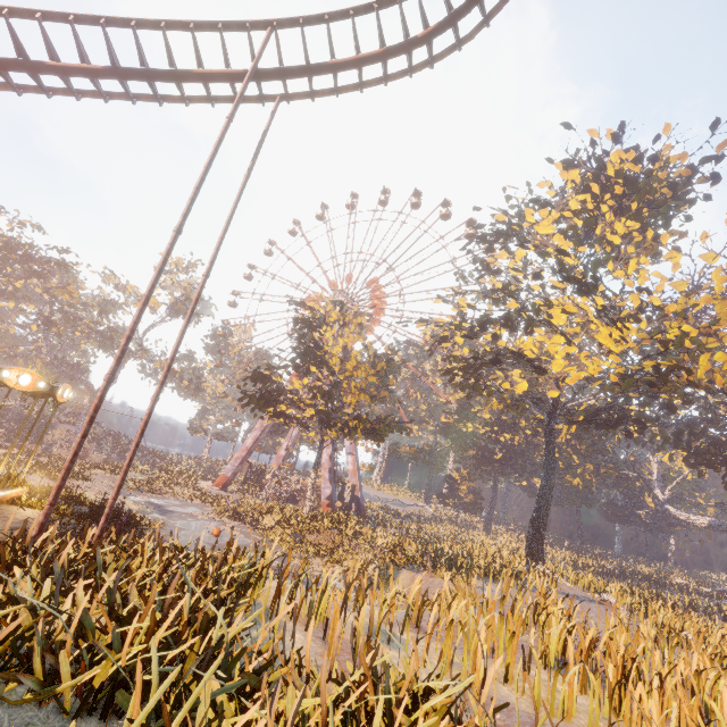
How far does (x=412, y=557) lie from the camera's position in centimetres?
1759

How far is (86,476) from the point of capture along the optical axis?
26891 mm

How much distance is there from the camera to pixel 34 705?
3697 millimetres

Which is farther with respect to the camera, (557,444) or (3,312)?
(3,312)

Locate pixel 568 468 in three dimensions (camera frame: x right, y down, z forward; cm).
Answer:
(2729, 1398, 4838)

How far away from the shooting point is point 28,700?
350 cm

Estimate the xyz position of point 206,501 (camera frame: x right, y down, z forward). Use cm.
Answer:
(-1424, 1249, 3291)

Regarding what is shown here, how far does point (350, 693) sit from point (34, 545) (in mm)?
6302

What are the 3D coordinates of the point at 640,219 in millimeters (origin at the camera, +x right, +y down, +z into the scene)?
(19249, -10000, 25297)

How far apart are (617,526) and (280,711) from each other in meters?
94.7

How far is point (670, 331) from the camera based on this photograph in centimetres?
1942

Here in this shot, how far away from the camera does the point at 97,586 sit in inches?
244

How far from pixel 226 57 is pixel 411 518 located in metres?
54.4

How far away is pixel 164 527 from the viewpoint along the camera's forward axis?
20.2 metres

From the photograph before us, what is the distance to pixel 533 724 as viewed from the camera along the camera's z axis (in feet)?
18.3

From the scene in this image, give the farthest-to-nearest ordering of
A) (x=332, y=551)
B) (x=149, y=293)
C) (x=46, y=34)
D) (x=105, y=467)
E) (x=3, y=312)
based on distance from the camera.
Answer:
(x=3, y=312)
(x=105, y=467)
(x=332, y=551)
(x=46, y=34)
(x=149, y=293)

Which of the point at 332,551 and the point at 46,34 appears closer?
the point at 46,34

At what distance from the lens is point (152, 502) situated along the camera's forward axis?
27109mm

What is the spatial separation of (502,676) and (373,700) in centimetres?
428

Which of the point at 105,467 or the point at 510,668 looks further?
the point at 105,467

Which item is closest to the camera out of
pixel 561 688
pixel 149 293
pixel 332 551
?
pixel 561 688

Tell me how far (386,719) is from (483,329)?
23.0 meters

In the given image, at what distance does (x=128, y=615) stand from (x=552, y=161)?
34.0 metres
